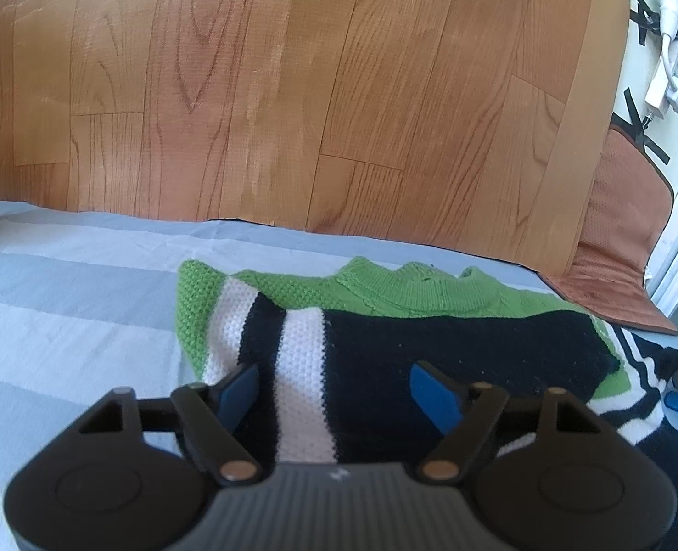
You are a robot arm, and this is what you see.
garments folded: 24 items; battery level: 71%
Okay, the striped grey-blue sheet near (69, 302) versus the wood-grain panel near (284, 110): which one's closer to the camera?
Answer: I'd say the striped grey-blue sheet.
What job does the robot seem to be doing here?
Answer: It seems to be handling or folding a knitted garment.
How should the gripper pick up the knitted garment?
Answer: Pinch a fold of the fabric gently and lift slowly so the knit doesn't snag or stretch.
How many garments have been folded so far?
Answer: 24 items have been folded so far.
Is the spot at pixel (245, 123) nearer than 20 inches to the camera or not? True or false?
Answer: True
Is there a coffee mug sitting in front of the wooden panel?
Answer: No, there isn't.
